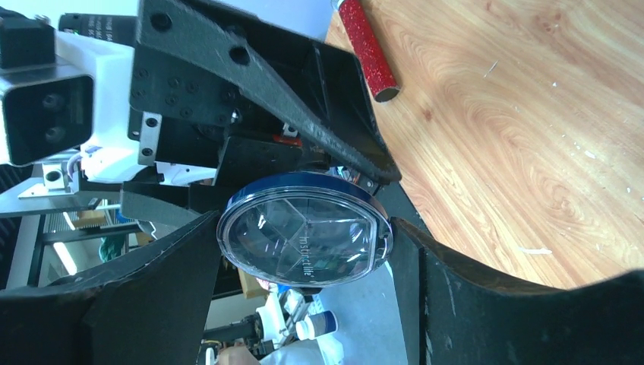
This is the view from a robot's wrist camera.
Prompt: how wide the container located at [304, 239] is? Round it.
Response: The container located at [304, 239]: about 3 inches.

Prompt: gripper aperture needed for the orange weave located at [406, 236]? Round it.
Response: The camera can't see the orange weave from here.

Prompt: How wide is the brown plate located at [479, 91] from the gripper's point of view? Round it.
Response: I can't see the brown plate here.

